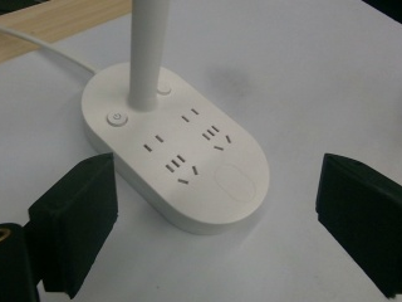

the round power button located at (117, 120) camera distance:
21.5 centimetres
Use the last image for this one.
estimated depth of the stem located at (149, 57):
18.2 centimetres
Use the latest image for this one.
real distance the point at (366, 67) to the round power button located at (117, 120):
36.7 centimetres
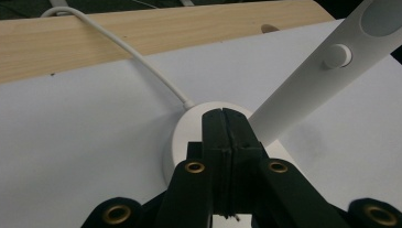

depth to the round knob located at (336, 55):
9.5 centimetres
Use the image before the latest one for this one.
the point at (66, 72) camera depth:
26.9 centimetres
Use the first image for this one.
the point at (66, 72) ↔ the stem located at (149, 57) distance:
13.4 centimetres
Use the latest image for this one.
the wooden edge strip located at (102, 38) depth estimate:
27.1 centimetres
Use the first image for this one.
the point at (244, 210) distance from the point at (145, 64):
12.7 centimetres
